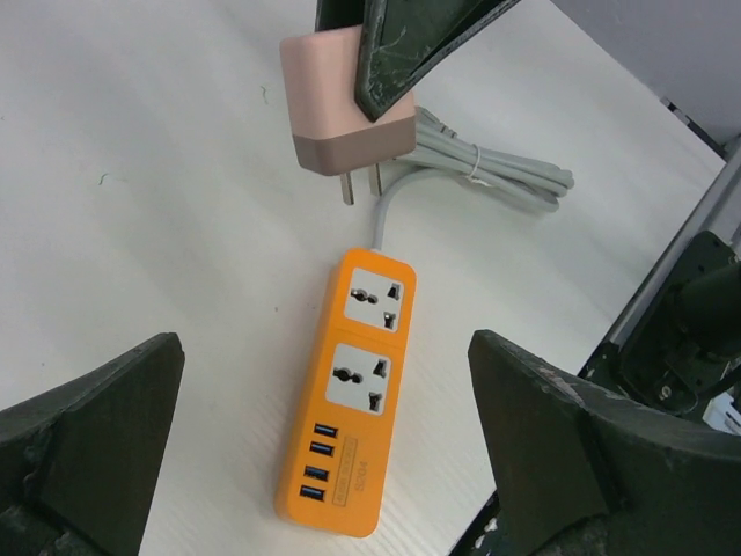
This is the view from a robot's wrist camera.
The free white outlet @ (359, 367) is positioned to the gripper's right.
The remaining forward travel before the fingers are even with the pale pink USB plug is 0.06 m.
